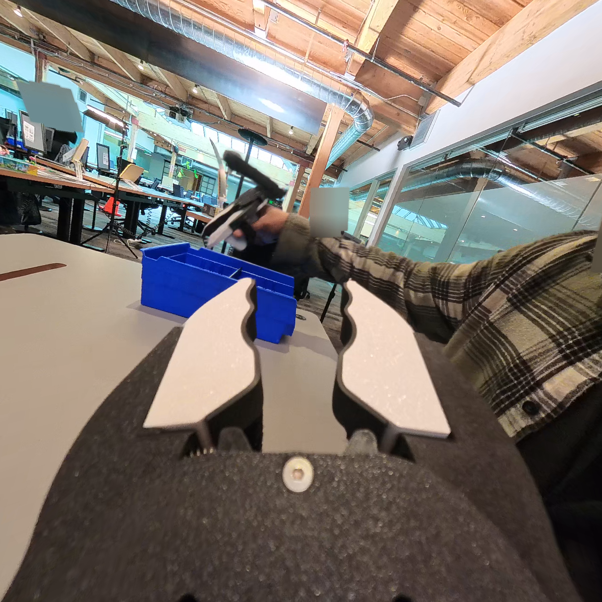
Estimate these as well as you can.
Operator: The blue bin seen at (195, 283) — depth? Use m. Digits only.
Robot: 0.446
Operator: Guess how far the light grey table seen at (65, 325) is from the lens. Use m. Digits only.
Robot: 0.337
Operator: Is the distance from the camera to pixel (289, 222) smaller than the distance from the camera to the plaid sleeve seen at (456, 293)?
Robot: no
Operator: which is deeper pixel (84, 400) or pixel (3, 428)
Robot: pixel (84, 400)
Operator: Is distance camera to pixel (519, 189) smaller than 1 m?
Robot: no
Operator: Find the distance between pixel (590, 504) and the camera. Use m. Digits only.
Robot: 0.188
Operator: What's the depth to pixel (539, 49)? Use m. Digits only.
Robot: 2.070
